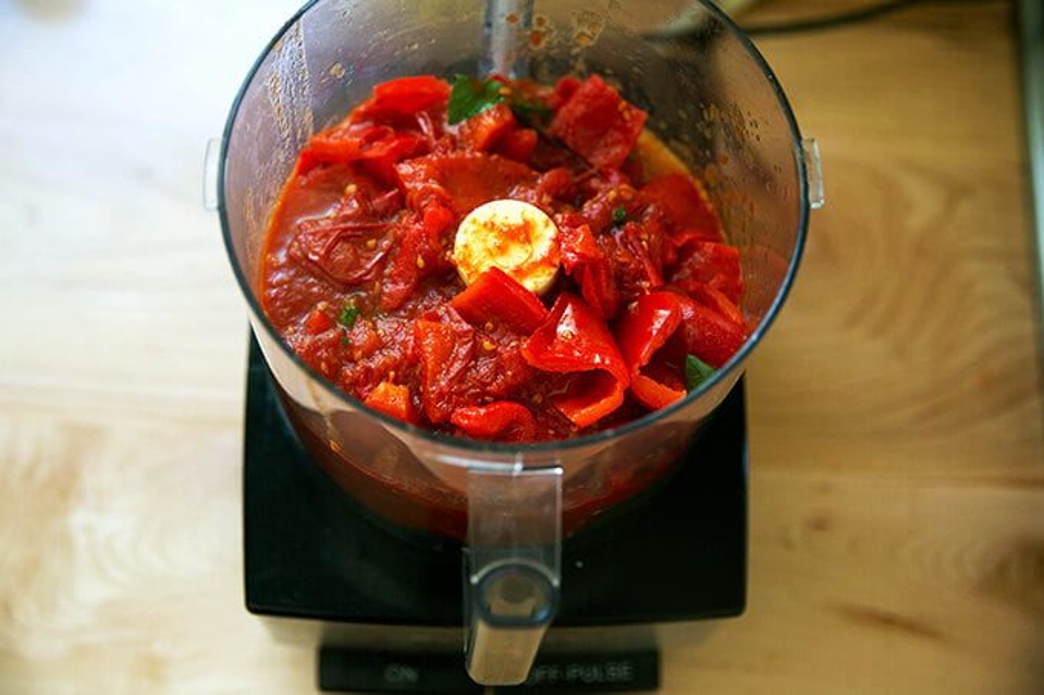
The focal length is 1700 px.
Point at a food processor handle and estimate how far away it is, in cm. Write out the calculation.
Position in the image: (510, 569)
Opposite edges: (499, 685), (521, 470)
Size in pixels = √((521 − 499)² + (685 − 470)²) = 216 px
Physical size ≈ 7.5 cm
Distance = focal length × physical size ÷ size in pixels = 1700 × 7.5 ÷ 216 = 59.0 cm
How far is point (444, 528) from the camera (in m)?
0.690
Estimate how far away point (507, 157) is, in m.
0.718
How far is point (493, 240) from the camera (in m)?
0.678
